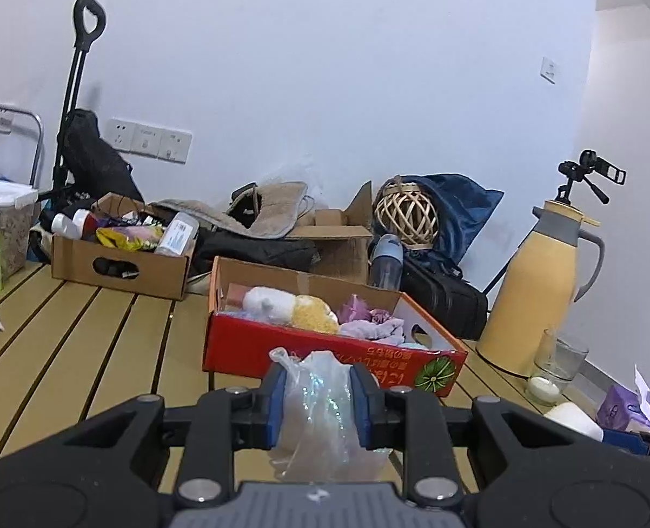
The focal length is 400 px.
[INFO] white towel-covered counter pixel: Not in the image.
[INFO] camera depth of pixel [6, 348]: 32.4 cm.
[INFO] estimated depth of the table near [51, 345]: 36.3 cm.
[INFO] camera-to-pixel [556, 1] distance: 119.0 cm.
